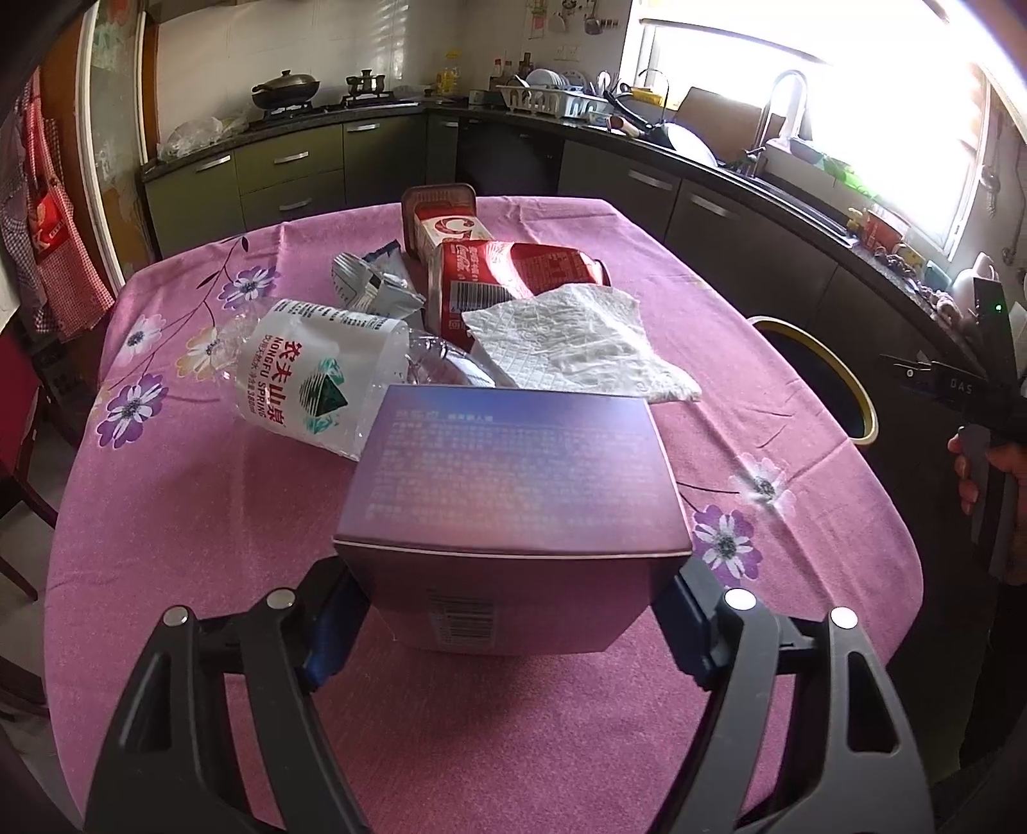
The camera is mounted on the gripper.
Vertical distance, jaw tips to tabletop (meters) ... 0.042
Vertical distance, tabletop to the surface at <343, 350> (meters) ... 0.057
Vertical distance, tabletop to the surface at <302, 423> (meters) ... 0.038
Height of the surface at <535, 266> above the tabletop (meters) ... 0.051
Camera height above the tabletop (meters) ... 0.163
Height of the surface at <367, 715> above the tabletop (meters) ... 0.000
